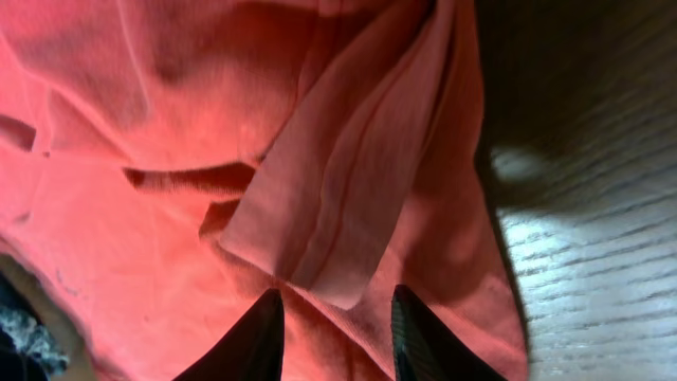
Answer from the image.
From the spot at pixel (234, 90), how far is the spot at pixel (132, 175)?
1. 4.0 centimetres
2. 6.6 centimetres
2.
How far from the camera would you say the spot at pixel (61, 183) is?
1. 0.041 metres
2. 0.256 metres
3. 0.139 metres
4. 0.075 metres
2.
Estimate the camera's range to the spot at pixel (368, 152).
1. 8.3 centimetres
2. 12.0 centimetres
1.
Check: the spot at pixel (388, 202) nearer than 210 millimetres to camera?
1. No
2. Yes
2.
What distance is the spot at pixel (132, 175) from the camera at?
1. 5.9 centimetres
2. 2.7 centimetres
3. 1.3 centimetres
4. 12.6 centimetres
4.
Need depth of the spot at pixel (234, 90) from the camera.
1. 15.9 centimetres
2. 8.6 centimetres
2.
